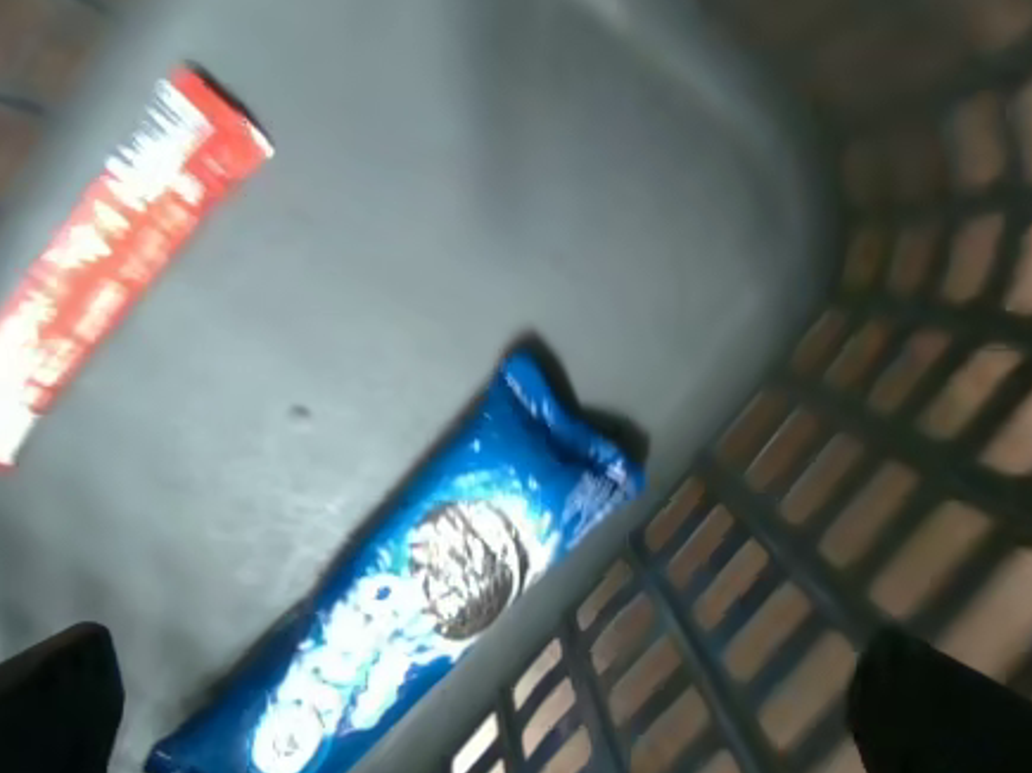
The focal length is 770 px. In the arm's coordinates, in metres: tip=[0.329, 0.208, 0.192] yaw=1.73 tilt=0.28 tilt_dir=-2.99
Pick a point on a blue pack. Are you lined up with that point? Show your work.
Blue pack: pixel (530, 477)
Spot straight below the gripper: (478, 411)
Offset right in the picture ≈ 0.017 m
Offset up in the picture ≈ -0.020 m
Picture right, in the arm's axes = (cos(yaw), sin(yaw)) = (cos(1.73), sin(1.73)) = (-0.159, 0.987)
Picture up, in the arm's axes = (-sin(yaw), cos(yaw)) = (-0.987, -0.159)
Move = offset right × picture right + offset up × picture up = 0.017 × (-0.159, 0.987) + (-0.020) × (-0.987, -0.159) = (0.017, 0.020) m
New position = tip + move = (0.329, 0.208) + (0.017, 0.020) = (0.346, 0.228) m
Length of the move = √(0.017² + 0.020²) = 0.026 m
Lined up (within 0.02 m)? 0.026 ≥ 0.02, so no
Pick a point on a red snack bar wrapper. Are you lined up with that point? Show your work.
Red snack bar wrapper: pixel (198, 145)
Spot straight below the gripper: (478, 411)
Offset right in the picture ≈ -0.091 m
Offset up in the picture ≈ 0.085 m
Picture right, in the arm's axes = (cos(yaw), sin(yaw)) = (cos(1.73), sin(1.73)) = (-0.159, 0.987)
Picture up, in the arm's axes = (-sin(yaw), cos(yaw)) = (-0.987, -0.159)
Move = offset right × picture right + offset up × picture up = -0.091 × (-0.159, 0.987) + 0.085 × (-0.987, -0.159) = (-0.069, -0.103) m
New position = tip + move = (0.329, 0.208) + (-0.069, -0.103) = (0.260, 0.105) m
Length of the move = √((-0.069)² + (-0.103)²) = 0.124 m
Lined up (within 0.02 m)? 0.124 ≥ 0.02, so no
